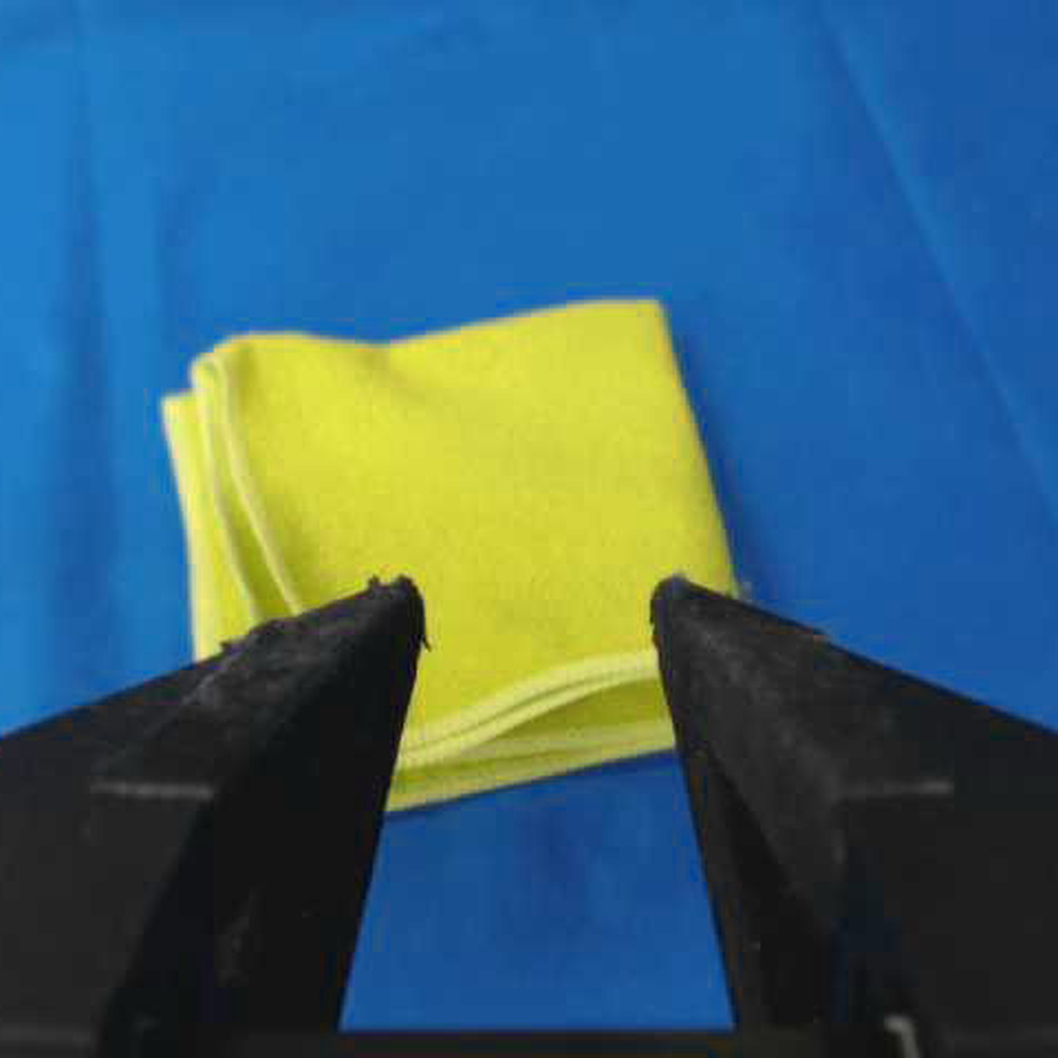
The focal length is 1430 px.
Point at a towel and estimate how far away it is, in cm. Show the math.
Pixel: (457, 519)
Edge pixels: (191, 590), (724, 520)
Apparent size = √((724 - 191)² + (590 - 520)²) = 538 px
Actual size ≈ 15.0 cm
Distance = focal length × actual size / apparent size = 1430 × 15.0 / 538 = 39.9 cm
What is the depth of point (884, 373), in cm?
45.7
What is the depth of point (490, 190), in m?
0.505
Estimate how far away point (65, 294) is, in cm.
47.9
